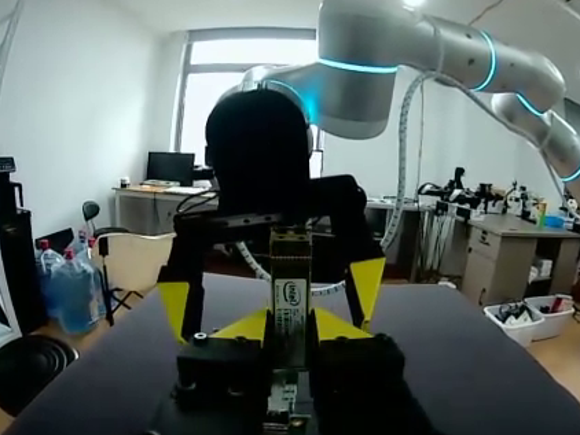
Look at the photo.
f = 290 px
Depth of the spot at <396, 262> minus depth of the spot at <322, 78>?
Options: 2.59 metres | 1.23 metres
2.59 metres
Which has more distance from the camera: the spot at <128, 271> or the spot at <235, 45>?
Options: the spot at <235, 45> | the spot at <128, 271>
the spot at <235, 45>
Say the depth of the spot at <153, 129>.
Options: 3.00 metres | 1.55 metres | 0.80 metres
3.00 metres
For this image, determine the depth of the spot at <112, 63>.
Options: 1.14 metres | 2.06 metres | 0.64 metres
2.06 metres
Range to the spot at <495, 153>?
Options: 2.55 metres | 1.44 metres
2.55 metres
